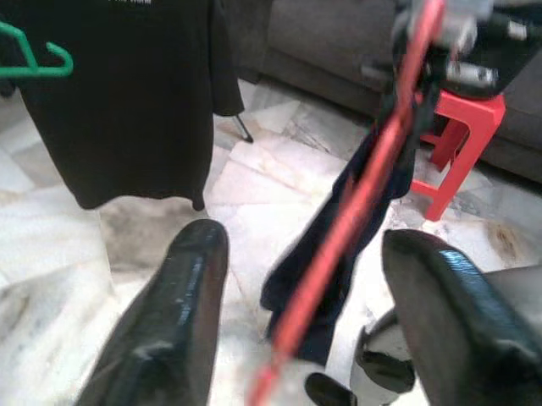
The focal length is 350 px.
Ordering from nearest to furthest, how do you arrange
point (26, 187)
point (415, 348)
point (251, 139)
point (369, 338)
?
point (415, 348) < point (369, 338) < point (26, 187) < point (251, 139)

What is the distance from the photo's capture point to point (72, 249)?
935 mm

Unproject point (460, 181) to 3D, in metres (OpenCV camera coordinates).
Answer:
(0.608, -0.077, 1.121)

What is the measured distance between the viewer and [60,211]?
998mm

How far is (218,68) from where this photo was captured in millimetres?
691

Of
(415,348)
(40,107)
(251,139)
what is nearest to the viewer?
(415,348)

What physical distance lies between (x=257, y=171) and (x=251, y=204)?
153 millimetres

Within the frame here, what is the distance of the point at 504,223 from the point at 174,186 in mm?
1172

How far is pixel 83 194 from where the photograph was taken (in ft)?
2.94

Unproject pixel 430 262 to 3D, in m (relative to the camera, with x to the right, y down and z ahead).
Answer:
(0.035, 0.013, 0.077)

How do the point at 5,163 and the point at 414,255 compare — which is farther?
the point at 5,163

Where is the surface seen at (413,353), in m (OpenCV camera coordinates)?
(0.034, 0.037, 0.084)

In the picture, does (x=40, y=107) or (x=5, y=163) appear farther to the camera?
(x=5, y=163)

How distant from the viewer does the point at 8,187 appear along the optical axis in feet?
3.35

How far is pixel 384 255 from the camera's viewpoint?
10.5cm

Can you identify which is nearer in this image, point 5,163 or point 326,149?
point 5,163

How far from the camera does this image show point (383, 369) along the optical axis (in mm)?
497

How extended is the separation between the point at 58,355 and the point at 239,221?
564mm

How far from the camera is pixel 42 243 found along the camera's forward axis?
93.5cm

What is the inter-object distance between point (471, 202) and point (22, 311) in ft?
4.81

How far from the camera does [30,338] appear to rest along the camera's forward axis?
0.79 metres

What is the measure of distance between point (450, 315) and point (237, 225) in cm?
100.3

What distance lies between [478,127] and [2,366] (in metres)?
1.34
